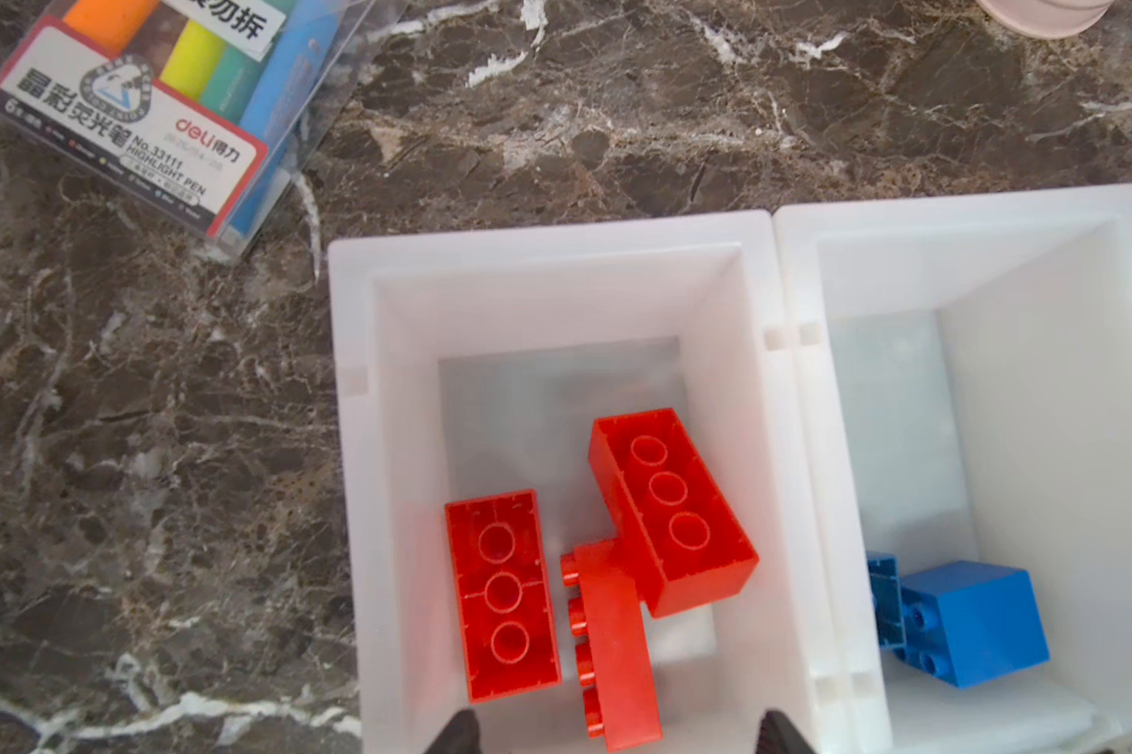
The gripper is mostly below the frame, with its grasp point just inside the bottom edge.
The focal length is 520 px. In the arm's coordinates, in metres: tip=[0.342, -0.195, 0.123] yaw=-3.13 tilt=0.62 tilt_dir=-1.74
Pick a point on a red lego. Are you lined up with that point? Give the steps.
Red lego: pixel (508, 636)
Spot straight below the gripper: (580, 640)
Offset right in the image ≈ -0.025 m
Offset up in the image ≈ 0.000 m
Image right, in the arm's axes = (cos(yaw), sin(yaw)) = (cos(-3.13), sin(-3.13)) = (-1.000, -0.012)
Image up, in the arm's axes = (-sin(yaw), cos(yaw)) = (0.012, -1.000)
Move = offset right × image right + offset up × image up = -0.025 × (-1.000, -0.012) + 0.000 × (0.012, -1.000) = (0.025, 0.000) m
Goal = tip + move = (0.342, -0.195) + (0.025, 0.000) = (0.367, -0.195) m
Distance to move = √(0.025² + 0.000²) = 0.025 m
Lined up (within 0.02 m)? 0.025 ≥ 0.02, so no
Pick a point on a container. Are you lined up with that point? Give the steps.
Container: pixel (504, 336)
Spot straight below the gripper: (580, 640)
Offset right in the image ≈ -0.028 m
Offset up in the image ≈ 0.100 m
Image right, in the arm's axes = (cos(yaw), sin(yaw)) = (cos(-3.13), sin(-3.13)) = (-1.000, -0.012)
Image up, in the arm's axes = (-sin(yaw), cos(yaw)) = (0.012, -1.000)
Move = offset right × image right + offset up × image up = -0.028 × (-1.000, -0.012) + 0.100 × (0.012, -1.000) = (0.029, -0.100) m
Goal = tip + move = (0.342, -0.195) + (0.029, -0.100) = (0.371, -0.295) m
Distance to move = √(0.029² + (-0.100)²) = 0.104 m
Lined up (within 0.02 m)? 0.104 ≥ 0.02, so no
